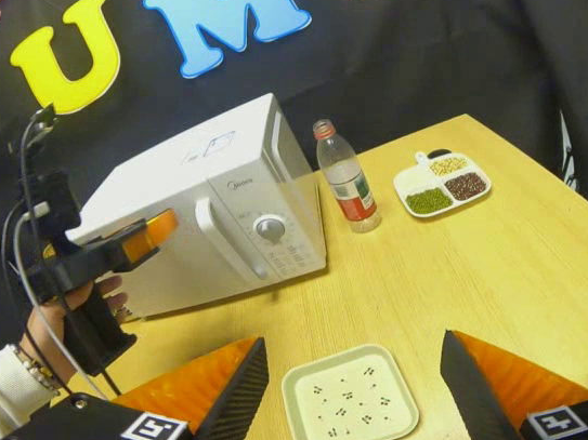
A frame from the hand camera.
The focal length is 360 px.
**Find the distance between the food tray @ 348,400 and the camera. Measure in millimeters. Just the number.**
356

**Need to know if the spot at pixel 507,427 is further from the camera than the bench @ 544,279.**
nope

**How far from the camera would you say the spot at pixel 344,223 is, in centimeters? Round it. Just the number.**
63

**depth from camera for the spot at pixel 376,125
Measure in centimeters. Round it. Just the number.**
78

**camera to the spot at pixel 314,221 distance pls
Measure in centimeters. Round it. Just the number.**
57

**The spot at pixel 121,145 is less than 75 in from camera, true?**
yep

